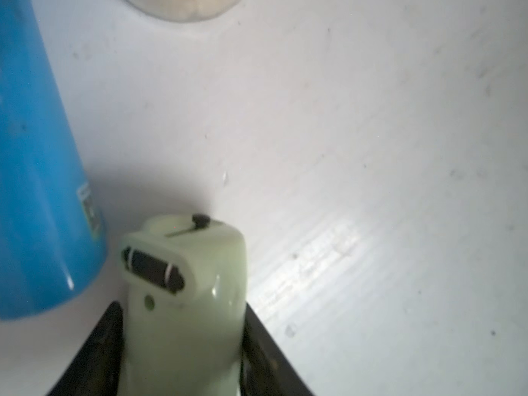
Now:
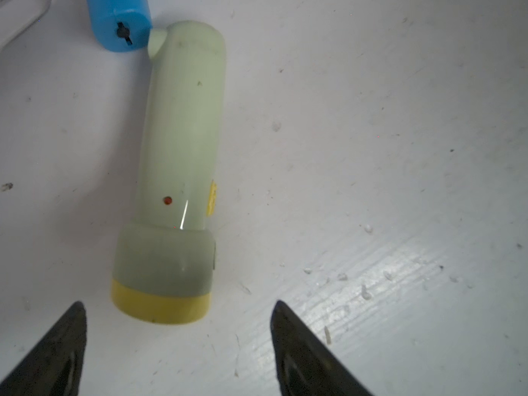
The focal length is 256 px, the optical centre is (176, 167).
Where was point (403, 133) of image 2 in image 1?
[445, 322]
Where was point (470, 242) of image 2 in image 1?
out of view
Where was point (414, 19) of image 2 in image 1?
[468, 173]
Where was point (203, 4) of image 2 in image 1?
[180, 169]
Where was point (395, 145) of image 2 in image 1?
[435, 337]
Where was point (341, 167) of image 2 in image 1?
[371, 371]
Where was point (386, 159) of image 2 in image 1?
[424, 354]
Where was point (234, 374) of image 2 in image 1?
out of view
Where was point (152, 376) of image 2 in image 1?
out of view
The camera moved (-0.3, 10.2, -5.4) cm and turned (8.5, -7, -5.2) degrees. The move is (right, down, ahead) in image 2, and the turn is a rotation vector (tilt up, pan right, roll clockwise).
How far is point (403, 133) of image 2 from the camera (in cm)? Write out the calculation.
In image 1: (445, 322)
Lens distortion: small, but non-square pixels can throw off triangulation
Depth ~ 13.6 cm
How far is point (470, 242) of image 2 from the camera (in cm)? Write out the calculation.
In image 1: out of view, so can't triangulate
Depth ~ 13.1 cm
